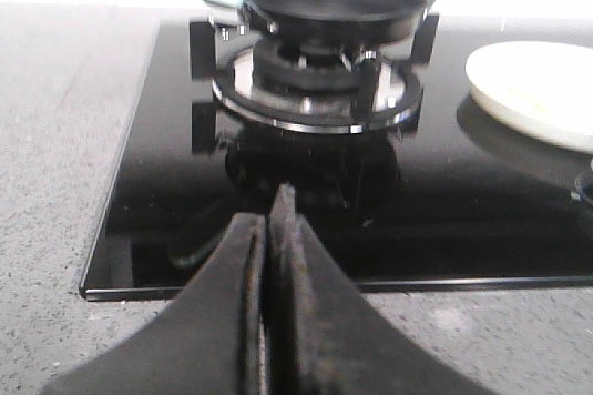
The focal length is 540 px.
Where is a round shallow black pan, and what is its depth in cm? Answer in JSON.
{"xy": [309, 6], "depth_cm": 47.0}
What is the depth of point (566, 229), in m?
0.31
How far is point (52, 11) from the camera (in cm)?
65.1
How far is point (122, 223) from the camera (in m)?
0.30
